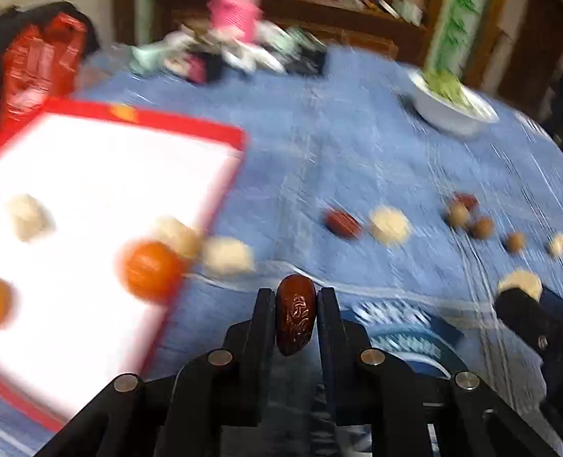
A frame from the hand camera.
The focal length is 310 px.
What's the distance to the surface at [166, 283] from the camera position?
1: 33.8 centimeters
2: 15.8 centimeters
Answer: 2
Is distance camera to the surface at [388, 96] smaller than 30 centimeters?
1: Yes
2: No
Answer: 2
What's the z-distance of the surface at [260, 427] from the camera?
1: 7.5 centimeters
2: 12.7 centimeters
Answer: 2
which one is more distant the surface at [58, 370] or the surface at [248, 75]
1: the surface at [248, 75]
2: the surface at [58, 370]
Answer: 1
